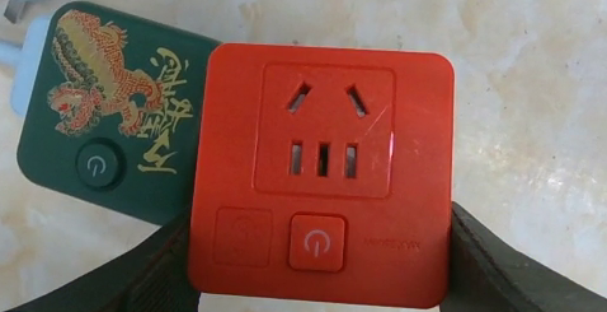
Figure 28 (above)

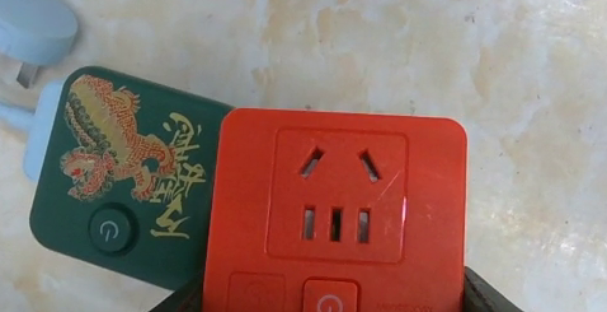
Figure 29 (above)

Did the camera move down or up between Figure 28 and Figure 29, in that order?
up
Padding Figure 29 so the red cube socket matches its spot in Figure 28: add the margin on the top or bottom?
bottom
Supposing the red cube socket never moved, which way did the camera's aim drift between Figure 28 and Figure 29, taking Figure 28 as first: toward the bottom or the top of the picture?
the top
